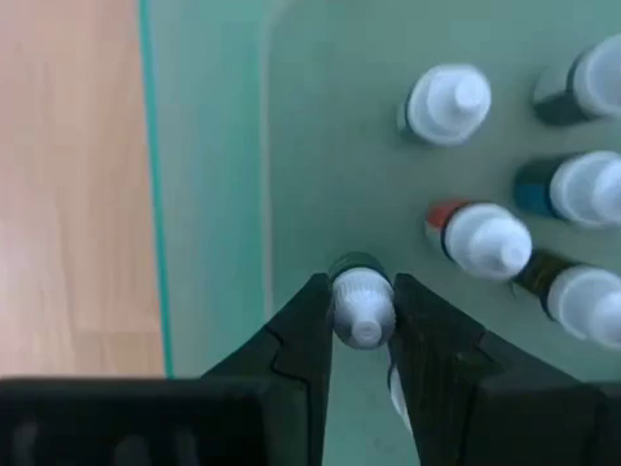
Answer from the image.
- What's the camera depth reading for the spot at pixel <140, 34>? (Unit: inches)
- 5.4 in
- Report the depth value at the spot at pixel <488, 176>. (Unit: inches)
- 5.2 in
- What depth would a depth sensor at the camera report for the spot at pixel <406, 51>? (Unit: inches)
- 5.1 in
- Distance from the spot at pixel <377, 168> to the spot at pixel <406, 51>? (Unit: inches)
- 1.5 in
- Now find how far the spot at pixel <512, 341> is from the spot at pixel <343, 34>. (Unit: inches)
- 4.5 in
